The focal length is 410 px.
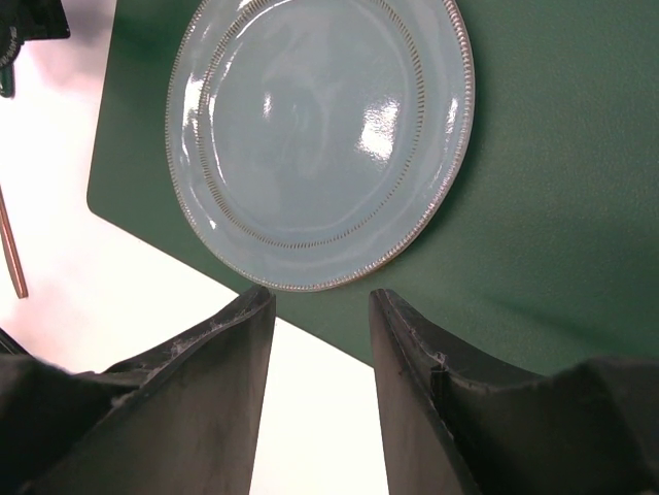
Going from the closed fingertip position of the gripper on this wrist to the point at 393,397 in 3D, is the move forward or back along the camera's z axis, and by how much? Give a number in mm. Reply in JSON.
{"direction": "back", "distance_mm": 50}

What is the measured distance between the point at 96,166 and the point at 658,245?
1.405ft

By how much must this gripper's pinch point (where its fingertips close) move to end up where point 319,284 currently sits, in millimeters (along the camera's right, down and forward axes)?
(-2, 6, 105)

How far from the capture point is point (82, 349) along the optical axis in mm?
414

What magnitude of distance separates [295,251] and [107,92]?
24.9cm

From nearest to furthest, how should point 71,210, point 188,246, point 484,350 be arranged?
point 484,350 < point 188,246 < point 71,210

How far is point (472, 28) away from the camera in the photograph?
0.22 metres

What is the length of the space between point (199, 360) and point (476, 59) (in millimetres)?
212

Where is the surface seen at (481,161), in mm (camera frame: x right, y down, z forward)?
(84, -45, 219)

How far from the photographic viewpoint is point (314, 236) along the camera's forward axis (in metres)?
0.26

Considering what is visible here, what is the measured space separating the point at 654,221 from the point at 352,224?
5.92 inches

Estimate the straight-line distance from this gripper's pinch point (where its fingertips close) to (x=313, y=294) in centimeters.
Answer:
12.8

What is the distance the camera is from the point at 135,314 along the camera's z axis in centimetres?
36.9

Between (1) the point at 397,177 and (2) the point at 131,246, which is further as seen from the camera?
(2) the point at 131,246

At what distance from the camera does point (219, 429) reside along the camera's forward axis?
0.262ft

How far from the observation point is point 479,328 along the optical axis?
226 millimetres

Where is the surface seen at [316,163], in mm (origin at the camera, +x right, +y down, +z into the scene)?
(-7, -52, 261)

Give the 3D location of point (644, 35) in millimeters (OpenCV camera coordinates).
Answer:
(145, -95, 183)

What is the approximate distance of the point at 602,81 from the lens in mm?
191

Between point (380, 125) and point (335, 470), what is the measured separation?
233 mm

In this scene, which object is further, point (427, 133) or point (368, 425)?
point (368, 425)

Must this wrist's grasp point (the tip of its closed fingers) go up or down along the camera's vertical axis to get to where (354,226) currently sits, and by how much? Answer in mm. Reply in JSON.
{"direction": "up", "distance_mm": 30}

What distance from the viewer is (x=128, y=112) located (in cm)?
35.4

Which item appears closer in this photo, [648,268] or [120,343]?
[648,268]

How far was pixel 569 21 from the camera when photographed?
0.642 feet

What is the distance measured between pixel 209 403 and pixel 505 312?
18.8cm

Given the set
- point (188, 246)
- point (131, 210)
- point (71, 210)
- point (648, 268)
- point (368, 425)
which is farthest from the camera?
point (71, 210)
